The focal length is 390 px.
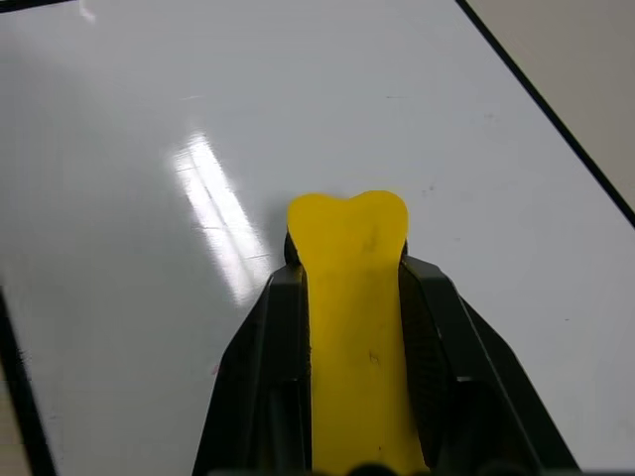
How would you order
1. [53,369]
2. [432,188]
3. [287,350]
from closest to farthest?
[287,350], [53,369], [432,188]

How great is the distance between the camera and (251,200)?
0.117 metres

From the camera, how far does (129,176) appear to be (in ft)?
0.371

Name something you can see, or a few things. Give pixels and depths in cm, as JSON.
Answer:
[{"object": "eraser", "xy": [352, 298], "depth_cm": 9.2}]

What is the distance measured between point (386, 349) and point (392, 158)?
0.069m

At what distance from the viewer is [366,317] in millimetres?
90

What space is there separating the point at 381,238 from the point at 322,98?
2.41 inches

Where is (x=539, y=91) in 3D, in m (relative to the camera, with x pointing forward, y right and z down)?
(0.150, 0.088, -0.057)

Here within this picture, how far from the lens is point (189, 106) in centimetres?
12.4

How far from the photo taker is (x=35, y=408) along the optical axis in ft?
0.285

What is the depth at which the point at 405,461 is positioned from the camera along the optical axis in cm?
7.8

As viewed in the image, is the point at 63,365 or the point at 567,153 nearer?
the point at 63,365

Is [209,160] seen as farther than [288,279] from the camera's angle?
Yes

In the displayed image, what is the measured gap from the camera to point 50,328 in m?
0.093

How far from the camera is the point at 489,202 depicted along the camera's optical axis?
130 mm

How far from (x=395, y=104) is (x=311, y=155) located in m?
0.039

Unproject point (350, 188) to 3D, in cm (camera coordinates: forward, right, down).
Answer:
(12.4, 1.2, -1.5)

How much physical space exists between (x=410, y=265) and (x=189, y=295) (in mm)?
58
